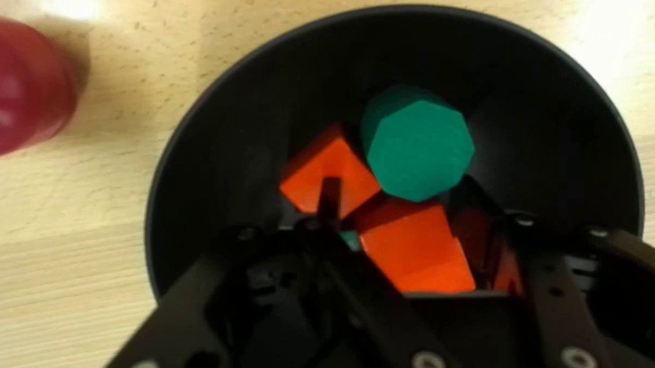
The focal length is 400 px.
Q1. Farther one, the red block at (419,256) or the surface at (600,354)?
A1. The red block at (419,256).

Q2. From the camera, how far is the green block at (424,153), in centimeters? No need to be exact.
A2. 14 cm.

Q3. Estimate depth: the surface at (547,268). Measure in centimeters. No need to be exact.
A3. 9 cm.

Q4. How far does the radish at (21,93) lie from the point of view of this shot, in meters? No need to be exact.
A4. 0.14 m.

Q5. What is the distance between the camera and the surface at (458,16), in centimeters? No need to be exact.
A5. 11 cm.

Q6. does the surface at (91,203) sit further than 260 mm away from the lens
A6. No.

